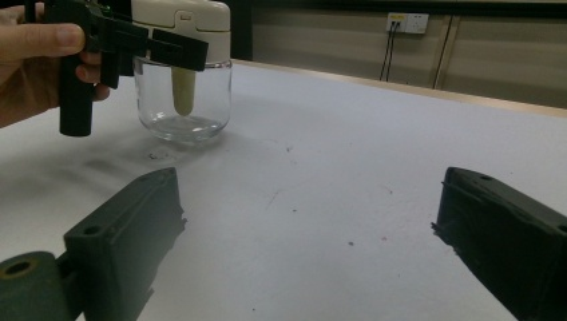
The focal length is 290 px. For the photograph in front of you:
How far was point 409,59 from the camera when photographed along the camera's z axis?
4.637 ft

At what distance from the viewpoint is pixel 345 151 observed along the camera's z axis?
27.8 centimetres

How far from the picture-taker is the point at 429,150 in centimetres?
27.7

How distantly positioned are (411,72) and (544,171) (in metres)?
1.338

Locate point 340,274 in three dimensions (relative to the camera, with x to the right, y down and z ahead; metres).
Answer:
(0.032, 0.064, 0.162)

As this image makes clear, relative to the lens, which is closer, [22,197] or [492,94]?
[22,197]

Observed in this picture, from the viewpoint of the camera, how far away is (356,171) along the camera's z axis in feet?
0.816

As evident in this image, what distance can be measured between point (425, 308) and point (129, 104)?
405 mm

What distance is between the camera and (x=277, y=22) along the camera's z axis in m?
1.633

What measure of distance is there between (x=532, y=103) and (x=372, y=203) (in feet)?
4.775

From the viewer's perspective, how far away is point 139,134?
1.044 ft

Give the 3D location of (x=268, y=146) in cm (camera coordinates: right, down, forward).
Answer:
(-1.5, -1.4, 28.9)

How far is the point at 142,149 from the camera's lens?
28.9cm

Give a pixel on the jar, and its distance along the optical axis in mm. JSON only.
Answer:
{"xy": [183, 100], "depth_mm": 248}

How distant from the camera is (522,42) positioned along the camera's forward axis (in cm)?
118.2

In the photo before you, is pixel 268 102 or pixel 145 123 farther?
pixel 268 102

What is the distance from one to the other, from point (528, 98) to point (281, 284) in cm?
154.2

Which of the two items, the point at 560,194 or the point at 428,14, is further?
the point at 428,14
